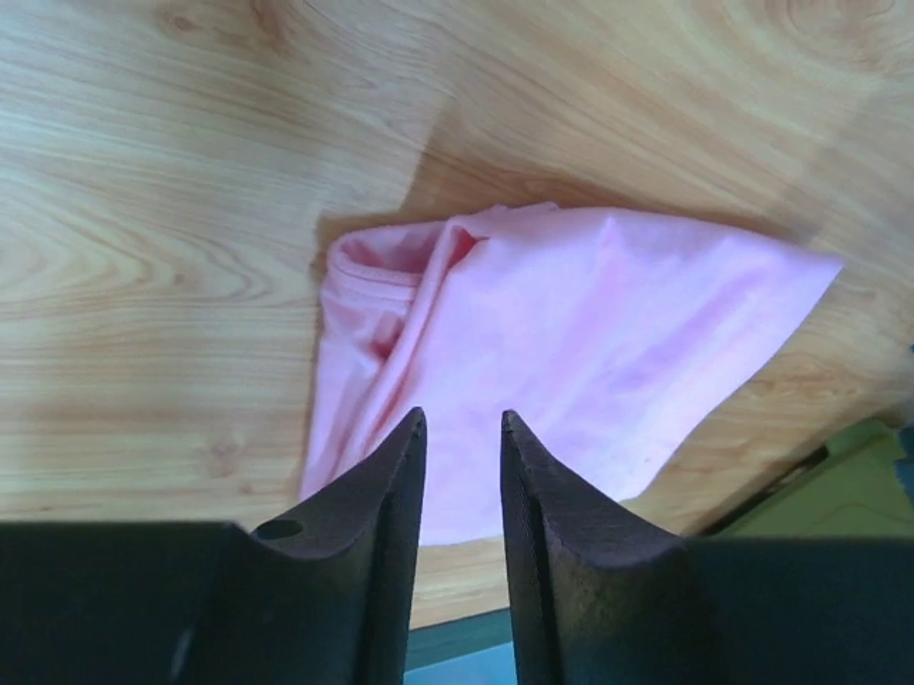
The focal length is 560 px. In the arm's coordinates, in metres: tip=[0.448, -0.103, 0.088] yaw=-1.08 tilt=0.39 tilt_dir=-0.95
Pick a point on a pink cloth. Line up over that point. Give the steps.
Pink cloth: pixel (610, 324)
Spot straight below the gripper: (400, 294)
Error right in the image ≈ 0.087 m
Error up in the image ≈ -0.042 m
Image right, in the arm's axes = (cos(yaw), sin(yaw)) = (cos(-1.08), sin(-1.08)) = (0.471, -0.882)
Image up, in the arm's axes = (-sin(yaw), cos(yaw)) = (0.882, 0.471)
Move = error right * image right + error up * image up = 0.087 * (0.471, -0.882) + (-0.042) * (0.882, 0.471) = (0.004, -0.097) m
Target = tip + move = (0.448, -0.103) + (0.004, -0.097) = (0.452, -0.200) m
Distance to move = sqrt(0.004^2 + (-0.097)^2) = 0.097 m
Lined up already (within 0.02 m)? 0.097 >= 0.02, so no
